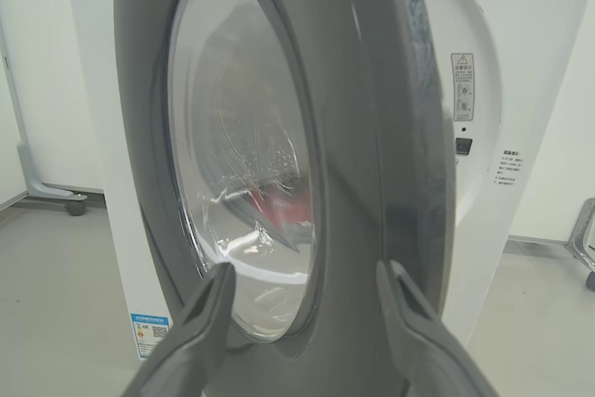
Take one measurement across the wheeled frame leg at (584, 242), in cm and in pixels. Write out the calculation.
True span ≈ 24.1 cm
Edge pixels: (579, 213), (593, 290)
Span in pixels = √((593 − 579)² + (290 − 213)²) = 78 px
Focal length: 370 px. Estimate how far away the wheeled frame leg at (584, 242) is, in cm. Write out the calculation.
Depth = focal length × true span / span in pixels = 370 × 24.1 / 78 = 114.3 cm
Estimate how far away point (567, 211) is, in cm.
109.1
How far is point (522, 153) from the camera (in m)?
0.441
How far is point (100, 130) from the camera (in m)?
0.449
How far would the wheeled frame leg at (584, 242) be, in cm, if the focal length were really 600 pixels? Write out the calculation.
Depth = focal length × true span / span in pixels = 600 × 24.1 / 78 = 185.4 cm
